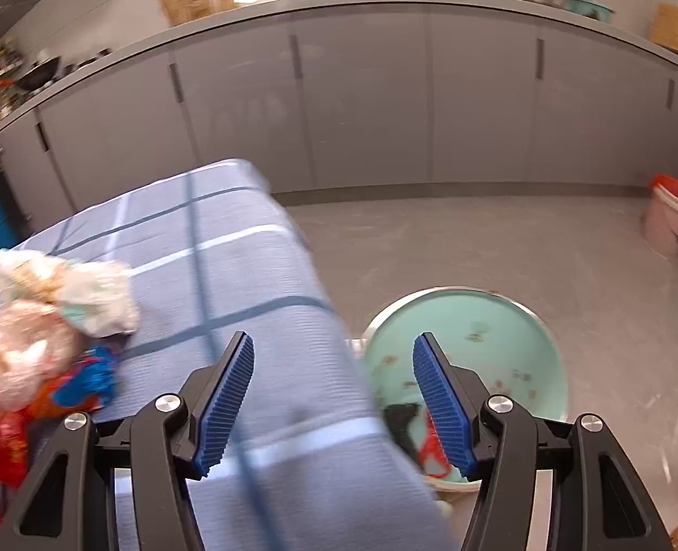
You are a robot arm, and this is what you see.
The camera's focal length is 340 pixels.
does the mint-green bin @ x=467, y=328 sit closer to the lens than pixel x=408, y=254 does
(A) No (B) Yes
B
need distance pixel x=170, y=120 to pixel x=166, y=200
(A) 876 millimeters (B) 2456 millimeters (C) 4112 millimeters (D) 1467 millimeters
A
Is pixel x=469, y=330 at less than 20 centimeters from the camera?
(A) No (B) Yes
A
